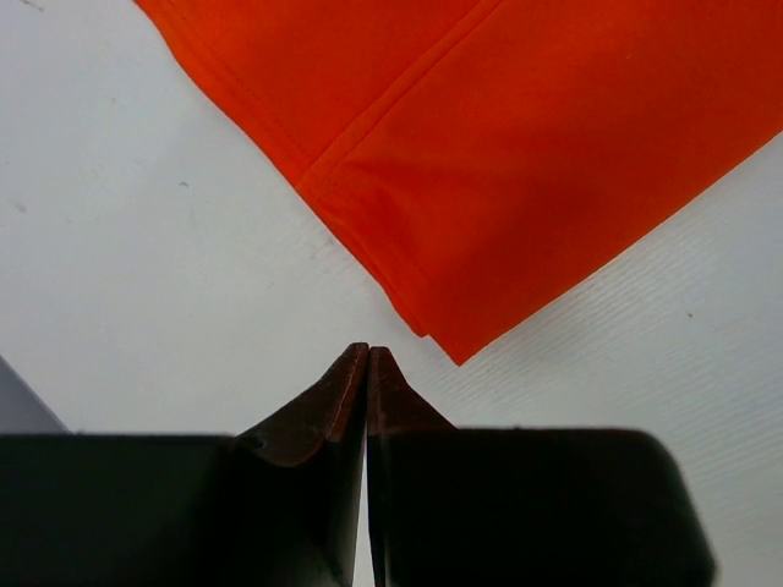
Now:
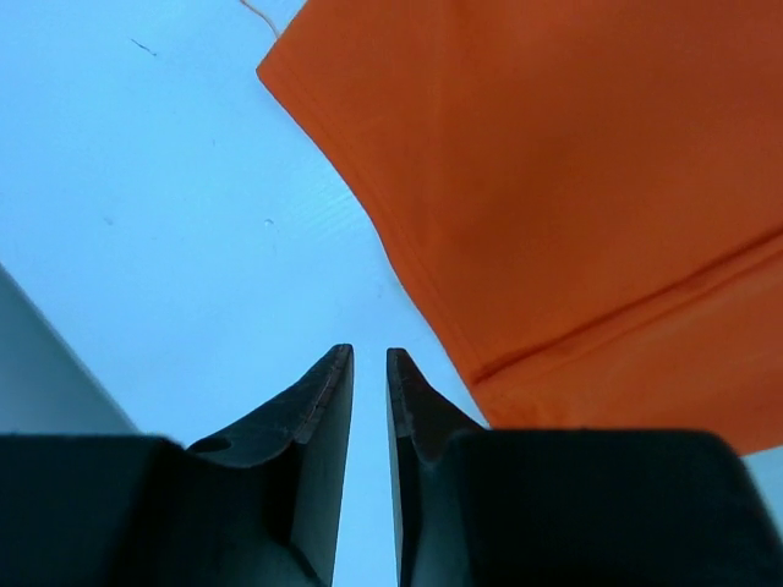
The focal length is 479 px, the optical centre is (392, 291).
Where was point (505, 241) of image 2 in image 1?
[444, 171]
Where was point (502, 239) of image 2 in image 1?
[439, 169]
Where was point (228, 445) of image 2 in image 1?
on the gripper
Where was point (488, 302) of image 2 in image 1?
[435, 251]
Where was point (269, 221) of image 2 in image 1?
[183, 186]
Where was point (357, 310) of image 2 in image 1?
[290, 280]
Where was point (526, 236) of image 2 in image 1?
[467, 161]
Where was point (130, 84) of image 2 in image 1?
[20, 47]
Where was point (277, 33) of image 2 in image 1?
out of view
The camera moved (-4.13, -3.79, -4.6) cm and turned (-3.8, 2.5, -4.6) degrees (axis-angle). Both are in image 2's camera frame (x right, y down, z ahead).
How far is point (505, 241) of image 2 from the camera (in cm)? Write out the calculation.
Same point in image 1: (444, 171)
Lens distortion: small
With the camera's turn undone = (444, 171) rotated by (3.8, -2.5, 4.6) degrees = (435, 141)
Disparity in y = 141 - 241 = -100 px
Pixels from centre = 141 - 291 = -150 px
Depth = (focal length · move down - pixels from centre · move ahead) / disparity = (479 · (-3.79) - (-150) · (-4.6)) / (-100) = (-1815.41 - 690) / (-100) = -2505.41 / (-100) = 25.1 cm
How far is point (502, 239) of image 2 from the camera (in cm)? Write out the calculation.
Same point in image 1: (439, 169)
Lens distortion: small
With the camera's turn undone = (439, 169) rotated by (3.8, -2.5, 4.6) degrees = (430, 139)
Disparity in y = 139 - 239 = -100 px
Pixels from centre = 139 - 291 = -152 px
Depth = (focal length · move down - pixels from centre · move ahead) / disparity = (479 · (-3.79) - (-152) · (-4.6)) / (-100) = (-1815.41 - 699.2) / (-100) = -2514.61 / (-100) = 25.1 cm
